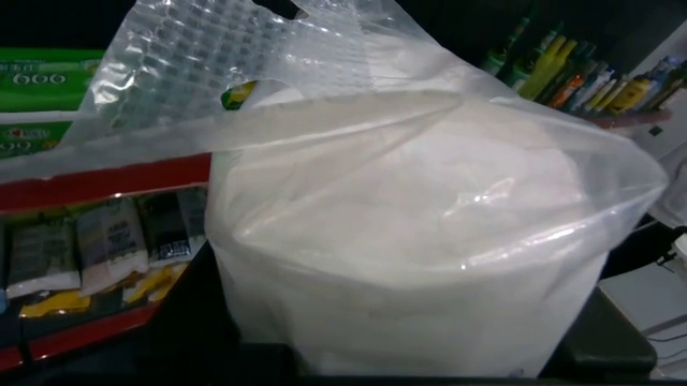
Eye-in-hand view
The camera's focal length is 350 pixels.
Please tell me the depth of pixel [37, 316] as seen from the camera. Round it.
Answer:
Approximately 61 centimeters.
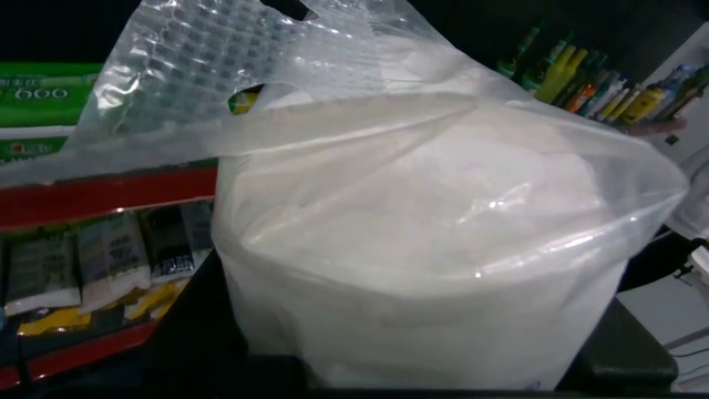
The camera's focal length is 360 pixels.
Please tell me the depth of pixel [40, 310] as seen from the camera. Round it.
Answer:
Approximately 61 centimeters.
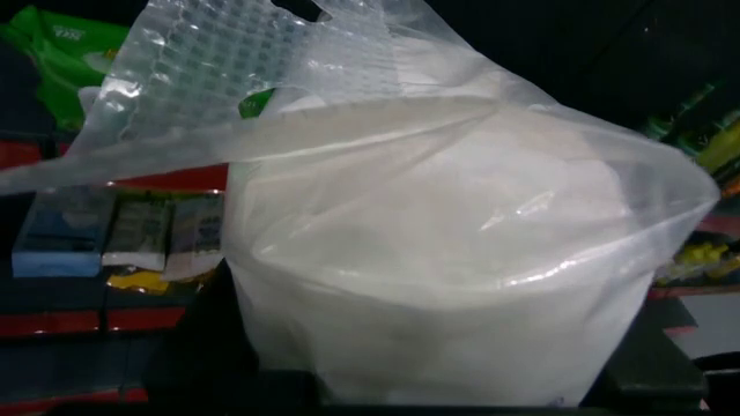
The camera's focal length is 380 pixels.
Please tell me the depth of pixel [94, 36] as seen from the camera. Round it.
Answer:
Approximately 32 centimeters.
